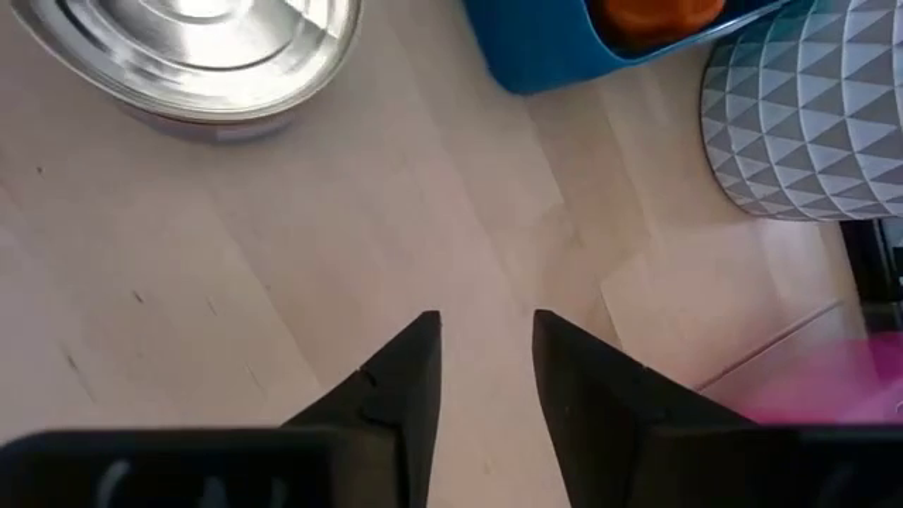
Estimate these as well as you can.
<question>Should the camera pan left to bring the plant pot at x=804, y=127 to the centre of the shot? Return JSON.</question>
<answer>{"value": "no"}</answer>
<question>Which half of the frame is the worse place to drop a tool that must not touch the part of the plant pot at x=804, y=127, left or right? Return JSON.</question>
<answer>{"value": "right"}</answer>
